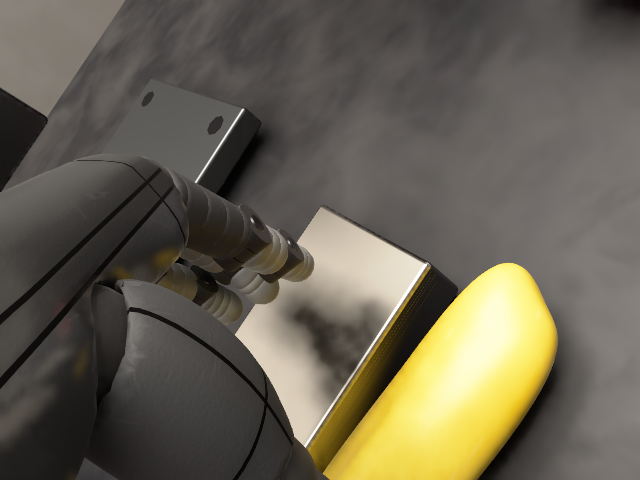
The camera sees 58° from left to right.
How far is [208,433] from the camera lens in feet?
0.253

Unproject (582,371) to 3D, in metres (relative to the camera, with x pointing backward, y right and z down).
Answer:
(-0.165, 0.076, 0.038)

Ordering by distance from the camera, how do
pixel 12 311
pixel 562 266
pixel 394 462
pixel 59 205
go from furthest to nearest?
1. pixel 562 266
2. pixel 394 462
3. pixel 59 205
4. pixel 12 311

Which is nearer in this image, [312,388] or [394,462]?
[394,462]

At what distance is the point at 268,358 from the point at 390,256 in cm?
5.8

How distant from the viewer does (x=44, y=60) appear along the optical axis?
9.667ft

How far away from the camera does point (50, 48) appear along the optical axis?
2945 mm

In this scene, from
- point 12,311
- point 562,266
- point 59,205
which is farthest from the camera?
point 562,266

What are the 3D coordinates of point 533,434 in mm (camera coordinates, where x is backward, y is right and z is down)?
(-166, 62, 56)

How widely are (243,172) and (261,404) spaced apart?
23.5cm

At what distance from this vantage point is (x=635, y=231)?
0.568 feet

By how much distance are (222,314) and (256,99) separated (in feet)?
0.593

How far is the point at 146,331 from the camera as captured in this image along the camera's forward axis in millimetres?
74

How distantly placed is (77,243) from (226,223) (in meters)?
0.061

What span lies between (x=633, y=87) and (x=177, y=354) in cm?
18.4

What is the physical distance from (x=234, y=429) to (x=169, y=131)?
0.277 meters

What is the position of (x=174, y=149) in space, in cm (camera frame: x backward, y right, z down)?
(-31.9, -8.1, -5.0)

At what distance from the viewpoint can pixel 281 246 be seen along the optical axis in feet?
0.533

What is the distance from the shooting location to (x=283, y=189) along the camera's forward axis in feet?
0.925

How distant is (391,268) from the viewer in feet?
0.628

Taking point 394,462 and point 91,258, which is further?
point 394,462

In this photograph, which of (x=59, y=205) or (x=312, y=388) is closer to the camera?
(x=59, y=205)

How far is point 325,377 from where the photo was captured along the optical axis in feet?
0.618
